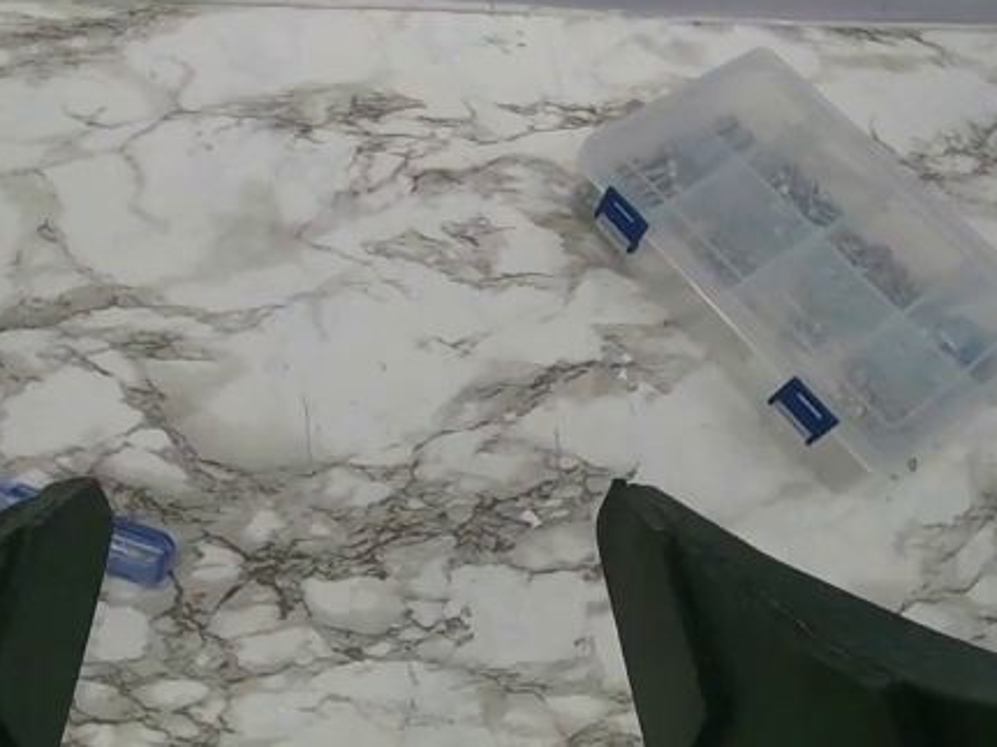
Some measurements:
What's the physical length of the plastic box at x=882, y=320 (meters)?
0.200 m
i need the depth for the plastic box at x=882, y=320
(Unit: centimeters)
40.1 cm
